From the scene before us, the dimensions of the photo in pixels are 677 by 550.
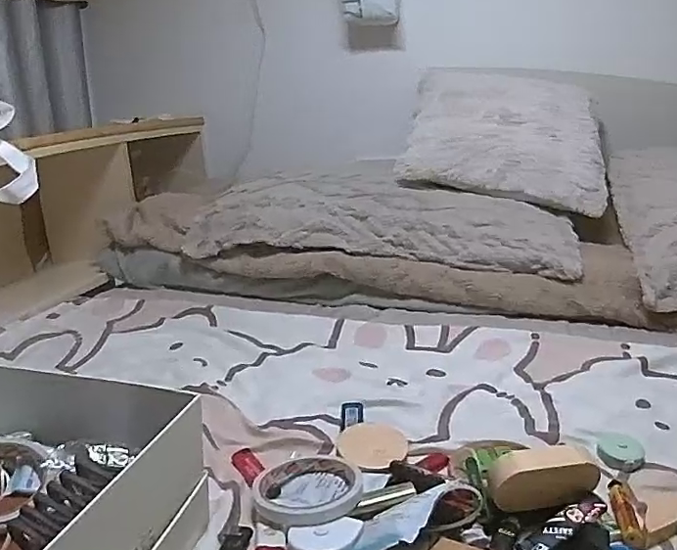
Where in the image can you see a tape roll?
[305,491]

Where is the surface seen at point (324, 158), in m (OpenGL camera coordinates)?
(-0.028, 0.281, -1.431)

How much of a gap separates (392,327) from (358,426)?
11.77 inches

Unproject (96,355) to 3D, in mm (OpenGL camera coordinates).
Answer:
(-330, -103, -775)

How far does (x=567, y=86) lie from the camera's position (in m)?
1.16

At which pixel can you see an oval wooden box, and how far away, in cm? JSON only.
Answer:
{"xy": [545, 477], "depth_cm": 41.4}

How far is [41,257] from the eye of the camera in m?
1.26

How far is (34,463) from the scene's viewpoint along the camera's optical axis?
0.39 metres

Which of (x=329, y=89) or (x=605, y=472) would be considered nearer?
(x=605, y=472)

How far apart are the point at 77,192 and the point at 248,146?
1.456 feet

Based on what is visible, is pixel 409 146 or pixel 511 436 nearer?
pixel 511 436

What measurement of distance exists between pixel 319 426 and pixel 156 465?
27.2cm

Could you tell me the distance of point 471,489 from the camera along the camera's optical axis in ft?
1.38

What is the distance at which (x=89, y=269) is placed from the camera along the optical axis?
115.9cm

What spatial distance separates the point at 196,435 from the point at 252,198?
0.69 m

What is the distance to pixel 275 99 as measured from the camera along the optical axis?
1.42m

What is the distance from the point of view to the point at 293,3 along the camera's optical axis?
4.406ft

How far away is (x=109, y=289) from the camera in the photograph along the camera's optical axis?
108.8cm

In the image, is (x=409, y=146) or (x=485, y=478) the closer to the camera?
(x=485, y=478)
